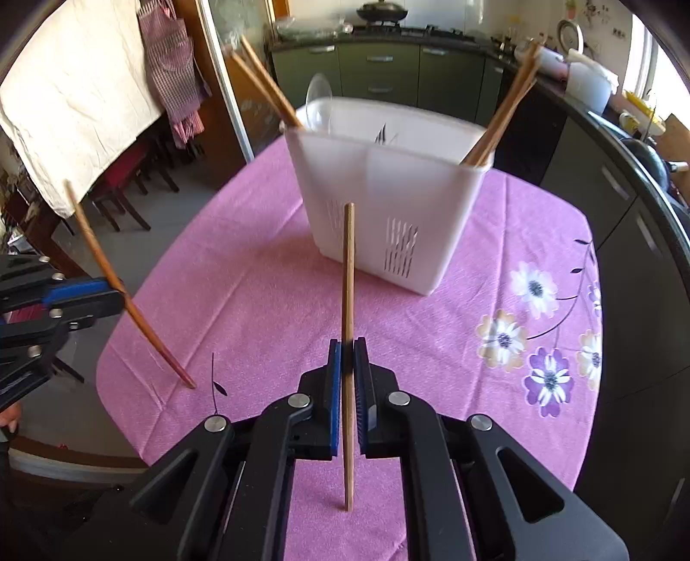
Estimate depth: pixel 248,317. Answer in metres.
~0.264 metres
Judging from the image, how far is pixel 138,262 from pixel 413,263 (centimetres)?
~173.6 centimetres
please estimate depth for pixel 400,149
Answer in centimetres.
~13.4 centimetres
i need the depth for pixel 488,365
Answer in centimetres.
~21.5 centimetres
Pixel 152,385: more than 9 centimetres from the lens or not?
yes
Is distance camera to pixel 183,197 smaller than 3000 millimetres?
yes
